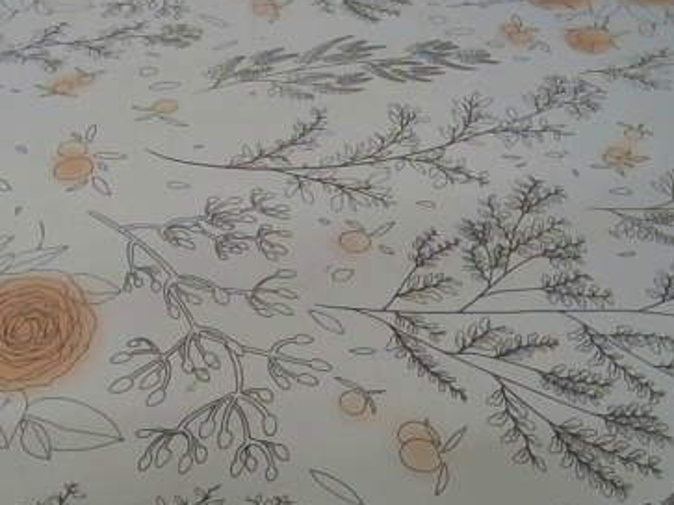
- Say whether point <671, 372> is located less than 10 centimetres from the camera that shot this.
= no
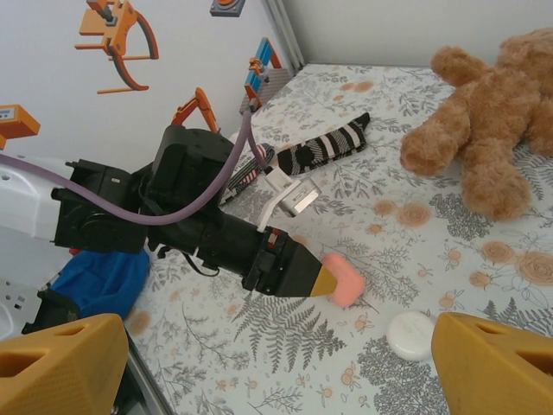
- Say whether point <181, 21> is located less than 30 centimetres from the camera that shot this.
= no
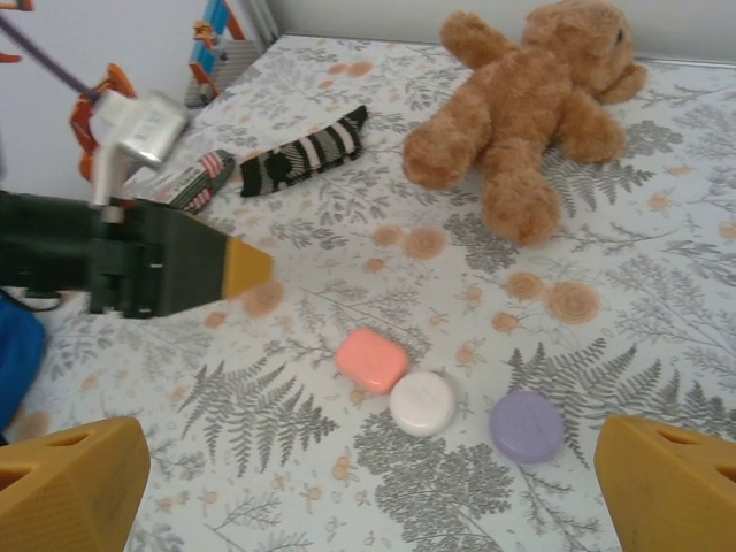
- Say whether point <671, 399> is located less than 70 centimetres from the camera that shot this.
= yes
